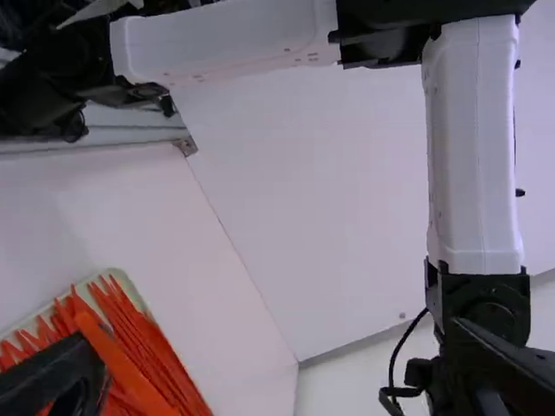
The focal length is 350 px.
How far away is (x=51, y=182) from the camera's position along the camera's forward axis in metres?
0.415

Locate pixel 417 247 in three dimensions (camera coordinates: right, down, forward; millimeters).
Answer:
(330, 92, 818)

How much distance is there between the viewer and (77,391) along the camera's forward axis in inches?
3.20

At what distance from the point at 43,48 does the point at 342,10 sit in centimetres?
25.6

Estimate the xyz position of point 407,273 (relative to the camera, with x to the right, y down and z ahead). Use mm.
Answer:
(312, 159, 835)

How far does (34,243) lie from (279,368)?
0.603m

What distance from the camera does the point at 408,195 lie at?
2.603ft

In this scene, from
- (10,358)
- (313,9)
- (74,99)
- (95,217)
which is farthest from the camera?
(95,217)

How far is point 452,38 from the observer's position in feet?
0.789

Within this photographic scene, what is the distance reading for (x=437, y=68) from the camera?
0.824ft

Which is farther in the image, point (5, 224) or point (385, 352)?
point (385, 352)

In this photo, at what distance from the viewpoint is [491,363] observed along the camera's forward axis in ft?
0.241

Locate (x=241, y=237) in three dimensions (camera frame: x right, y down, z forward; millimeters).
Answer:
(-87, 72, 852)

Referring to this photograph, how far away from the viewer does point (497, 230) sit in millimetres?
244

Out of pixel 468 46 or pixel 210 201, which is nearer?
pixel 468 46

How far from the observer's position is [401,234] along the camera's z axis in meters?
0.815

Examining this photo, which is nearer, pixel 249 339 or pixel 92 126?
pixel 92 126

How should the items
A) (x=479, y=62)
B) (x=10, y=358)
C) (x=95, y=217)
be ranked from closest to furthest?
(x=479, y=62) < (x=10, y=358) < (x=95, y=217)

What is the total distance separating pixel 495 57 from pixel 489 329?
18.8 cm

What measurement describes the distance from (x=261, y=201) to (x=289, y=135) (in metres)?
0.168

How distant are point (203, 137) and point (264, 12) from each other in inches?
22.23

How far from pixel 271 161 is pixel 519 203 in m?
0.562

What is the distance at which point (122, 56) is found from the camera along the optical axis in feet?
0.963
